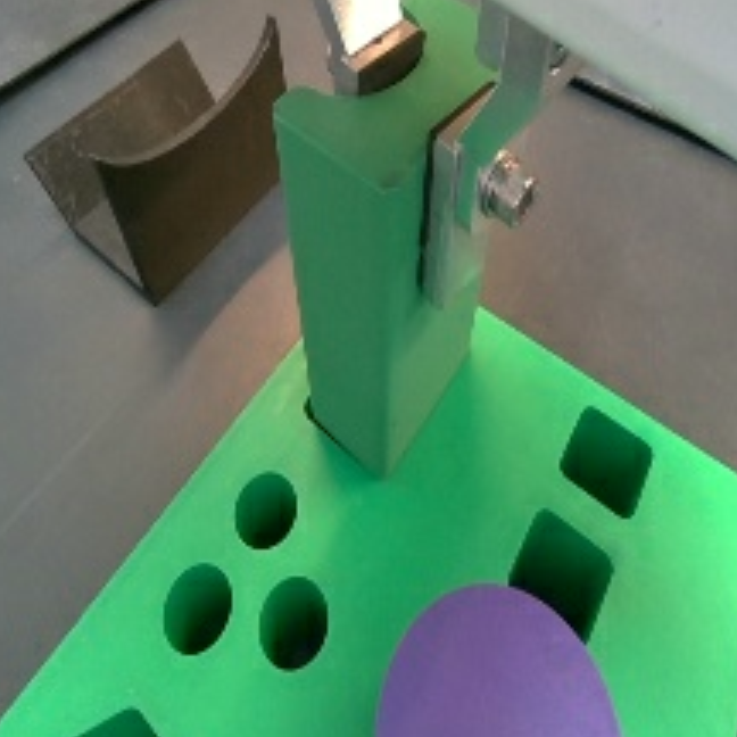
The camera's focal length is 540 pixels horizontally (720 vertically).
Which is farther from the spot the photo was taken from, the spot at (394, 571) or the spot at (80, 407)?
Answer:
The spot at (80, 407).
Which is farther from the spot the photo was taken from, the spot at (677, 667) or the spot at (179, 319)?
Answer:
The spot at (179, 319).
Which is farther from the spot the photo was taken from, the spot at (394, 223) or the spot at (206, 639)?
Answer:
The spot at (206, 639).
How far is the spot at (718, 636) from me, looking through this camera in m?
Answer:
0.163 meters.
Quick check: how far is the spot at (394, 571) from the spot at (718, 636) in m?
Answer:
0.101 meters.
